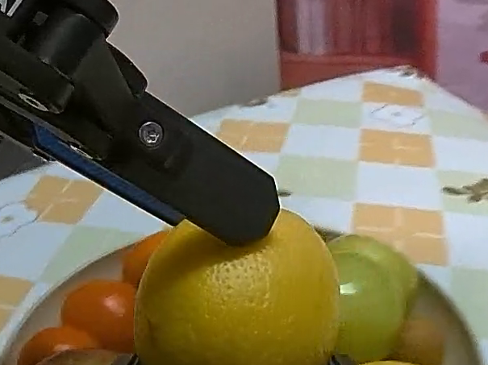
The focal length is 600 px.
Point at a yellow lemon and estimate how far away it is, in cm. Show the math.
Position in the image: (237, 330)
Edge pixels: (135, 318), (338, 318)
Apparent size = 338 − 135 = 203 px
True size ≈ 4.5 cm
Depth = focal length × true size / apparent size = 600 × 4.5 / 203 = 13.3 cm
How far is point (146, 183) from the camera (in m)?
0.124
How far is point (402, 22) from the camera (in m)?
0.724
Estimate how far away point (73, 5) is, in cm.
8.5
